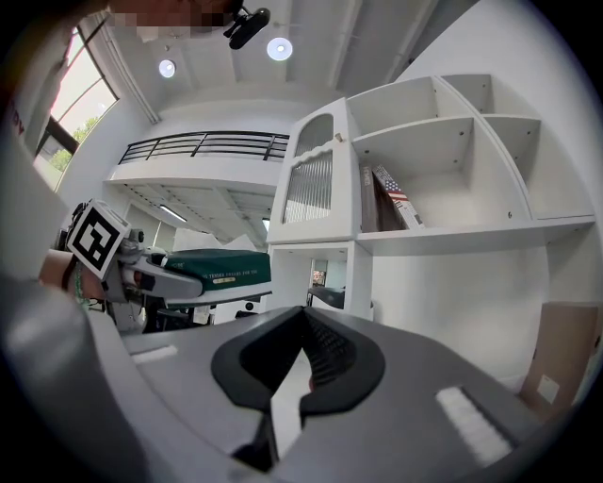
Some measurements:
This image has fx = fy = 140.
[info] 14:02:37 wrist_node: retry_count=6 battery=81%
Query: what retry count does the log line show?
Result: 6 retries
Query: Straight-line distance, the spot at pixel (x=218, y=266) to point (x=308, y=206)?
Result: 1.0 ft
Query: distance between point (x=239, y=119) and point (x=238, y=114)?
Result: 0.7 ft
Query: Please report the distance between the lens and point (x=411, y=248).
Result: 1.0 ft
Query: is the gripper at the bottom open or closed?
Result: it looks open, with a gap between its black fingers.
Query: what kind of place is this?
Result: a bright indoor room with a high ceiling
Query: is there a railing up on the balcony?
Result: yes, a black one
